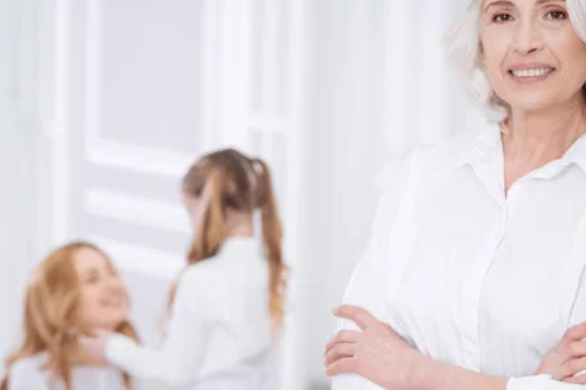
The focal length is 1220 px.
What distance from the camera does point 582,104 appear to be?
6.07 ft

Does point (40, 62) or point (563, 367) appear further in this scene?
point (40, 62)

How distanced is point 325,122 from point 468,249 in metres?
2.54

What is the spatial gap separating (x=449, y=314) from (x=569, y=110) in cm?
36

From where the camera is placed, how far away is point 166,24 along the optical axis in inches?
179

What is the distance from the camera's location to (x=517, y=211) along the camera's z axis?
1788 millimetres

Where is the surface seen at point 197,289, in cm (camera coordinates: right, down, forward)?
(-26, 25, 329)

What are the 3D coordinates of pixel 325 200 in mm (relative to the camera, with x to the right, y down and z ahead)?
(118, 18, 4378)

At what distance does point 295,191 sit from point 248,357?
81 cm

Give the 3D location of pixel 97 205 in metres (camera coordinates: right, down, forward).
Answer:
(-0.72, 0.04, 4.49)

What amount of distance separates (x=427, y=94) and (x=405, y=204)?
6.66ft

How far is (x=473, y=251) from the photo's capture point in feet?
5.89

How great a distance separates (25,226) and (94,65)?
28.5 inches

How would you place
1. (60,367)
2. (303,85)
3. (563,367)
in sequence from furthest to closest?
(303,85)
(60,367)
(563,367)

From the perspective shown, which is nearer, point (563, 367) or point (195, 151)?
point (563, 367)

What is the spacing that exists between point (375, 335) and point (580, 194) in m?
0.37

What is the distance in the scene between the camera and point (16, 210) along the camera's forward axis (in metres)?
4.02

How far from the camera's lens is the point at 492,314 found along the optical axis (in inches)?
68.7

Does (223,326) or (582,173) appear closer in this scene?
(582,173)

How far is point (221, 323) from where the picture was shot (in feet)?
10.9

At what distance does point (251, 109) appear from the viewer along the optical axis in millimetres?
4133

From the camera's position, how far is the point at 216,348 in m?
3.31

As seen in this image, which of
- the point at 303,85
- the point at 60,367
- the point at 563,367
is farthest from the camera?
the point at 303,85
